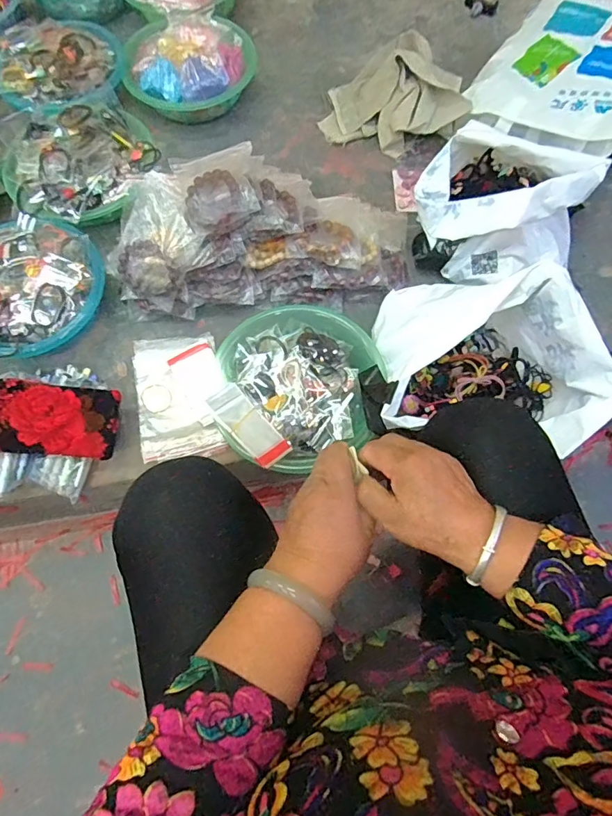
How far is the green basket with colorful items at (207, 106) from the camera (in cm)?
86.9
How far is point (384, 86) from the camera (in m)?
0.798
